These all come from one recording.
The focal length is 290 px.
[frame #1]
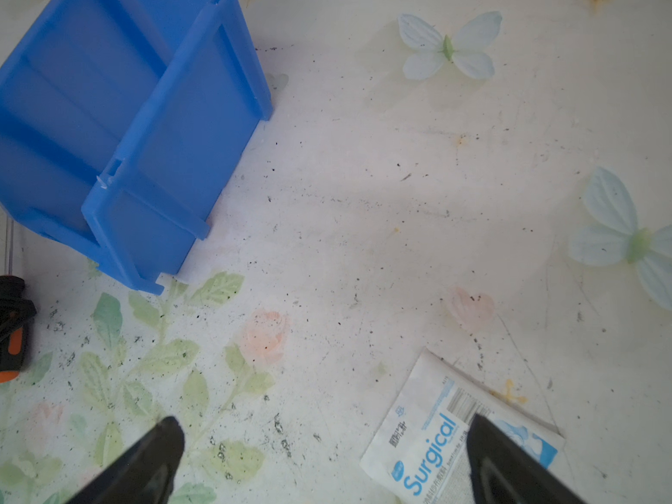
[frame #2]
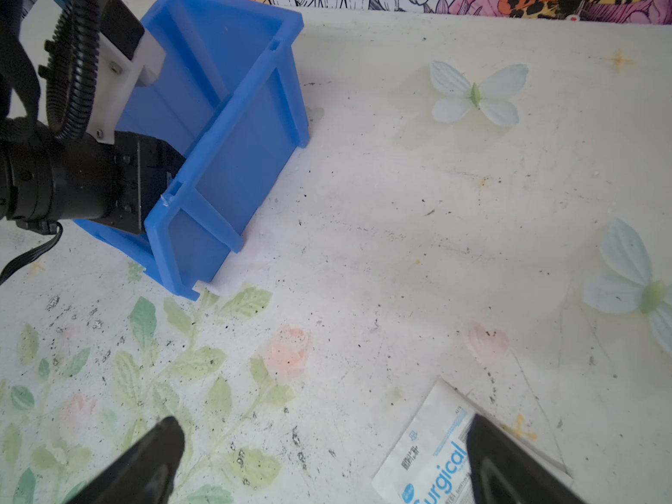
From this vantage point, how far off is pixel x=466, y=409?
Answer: 0.231 meters
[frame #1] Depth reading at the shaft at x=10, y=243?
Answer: 0.312 meters
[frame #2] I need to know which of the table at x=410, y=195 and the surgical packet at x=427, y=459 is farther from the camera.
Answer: the table
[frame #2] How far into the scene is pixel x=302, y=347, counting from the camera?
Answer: 0.269 meters
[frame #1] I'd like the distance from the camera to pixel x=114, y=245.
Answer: 0.190 meters
